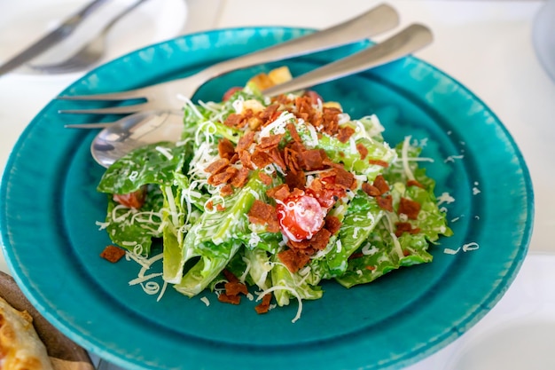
What's the actual width across the fork tine seen at (107,110), in cm? Return JSON.
Answer: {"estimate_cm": 0.4}
real length of the salad, in cm? Return JSON.
Answer: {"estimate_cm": 17.5}
Edge to edge, how wide is the cherry tomato slice seen at (300,216), in cm? Return JSON.
Answer: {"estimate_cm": 2.4}
How long is the fork tine seen at (107,110) in actual size, in cm? Return JSON.
Answer: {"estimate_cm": 5.3}
What's the z-distance of the salad from the camera, in cm? Return JSON.
Answer: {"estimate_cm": 38.5}
